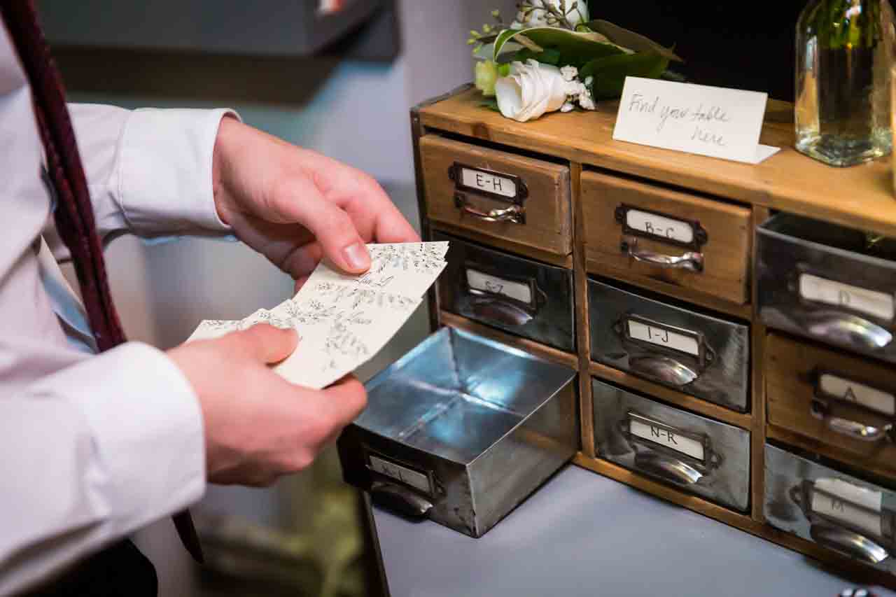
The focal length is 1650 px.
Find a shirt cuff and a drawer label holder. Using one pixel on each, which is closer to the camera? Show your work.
Shirt cuff: pixel (139, 428), depth ≈ 97.2 cm
Drawer label holder: pixel (668, 450), depth ≈ 131.7 cm
Comparison: 97.2 < 131.7
Answer: shirt cuff
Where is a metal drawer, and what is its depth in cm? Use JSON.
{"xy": [463, 431], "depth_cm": 141.8}
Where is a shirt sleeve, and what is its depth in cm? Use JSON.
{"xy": [150, 169], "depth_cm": 122.1}
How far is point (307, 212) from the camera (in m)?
1.180
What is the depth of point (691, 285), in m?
1.229
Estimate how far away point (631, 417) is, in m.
1.333
